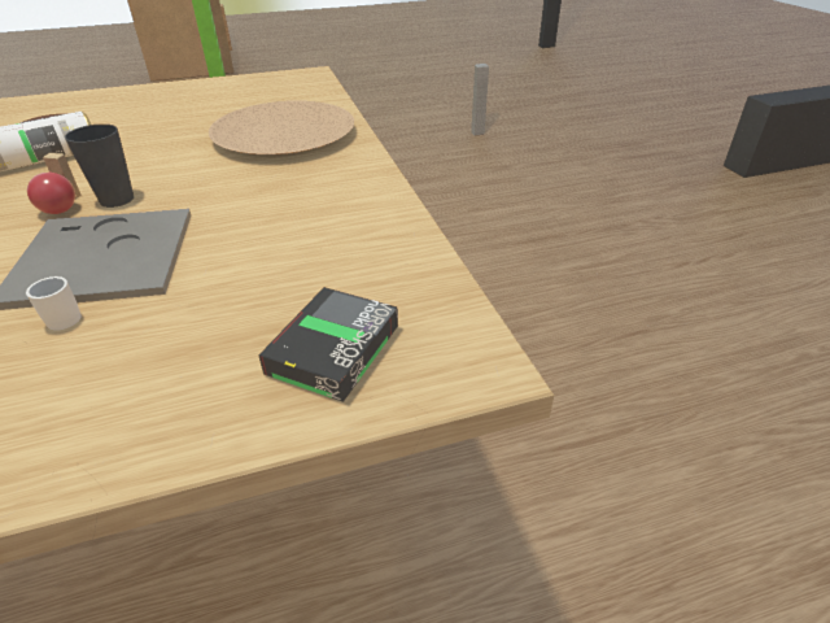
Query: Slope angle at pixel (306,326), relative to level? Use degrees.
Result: 0°
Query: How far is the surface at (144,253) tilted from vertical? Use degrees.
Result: 90°
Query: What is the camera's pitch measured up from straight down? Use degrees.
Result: 51°
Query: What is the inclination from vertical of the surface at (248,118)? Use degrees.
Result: 71°
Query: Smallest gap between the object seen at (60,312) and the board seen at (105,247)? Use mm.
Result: 10 mm
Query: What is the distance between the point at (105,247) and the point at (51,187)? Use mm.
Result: 121 mm
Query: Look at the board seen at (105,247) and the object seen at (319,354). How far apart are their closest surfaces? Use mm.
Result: 150 mm
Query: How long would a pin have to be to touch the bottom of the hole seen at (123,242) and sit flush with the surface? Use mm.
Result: 5 mm
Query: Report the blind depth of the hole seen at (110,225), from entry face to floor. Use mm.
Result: 5 mm
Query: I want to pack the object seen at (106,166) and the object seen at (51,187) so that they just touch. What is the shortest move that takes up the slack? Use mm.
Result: 17 mm
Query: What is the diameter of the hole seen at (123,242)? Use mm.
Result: 32 mm
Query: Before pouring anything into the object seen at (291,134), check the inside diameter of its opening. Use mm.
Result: 202 mm
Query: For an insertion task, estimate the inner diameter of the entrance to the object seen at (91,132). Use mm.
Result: 52 mm
